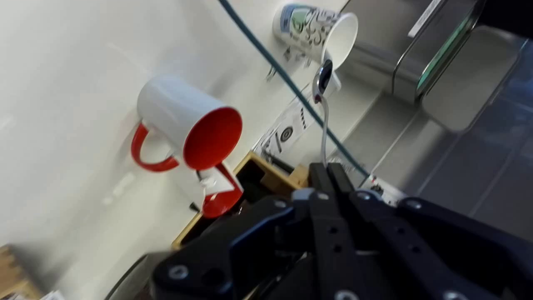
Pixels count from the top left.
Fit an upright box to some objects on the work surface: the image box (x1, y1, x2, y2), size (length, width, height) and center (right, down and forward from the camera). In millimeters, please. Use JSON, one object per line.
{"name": "white and red mug", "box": [131, 75, 242, 172], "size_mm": [122, 82, 108], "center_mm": [-112, -27, 396]}

